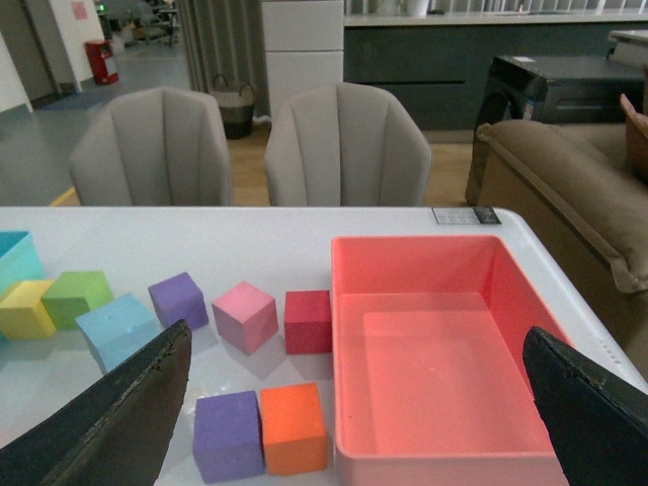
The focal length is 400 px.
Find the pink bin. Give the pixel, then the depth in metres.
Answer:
column 510, row 304, 0.54 m
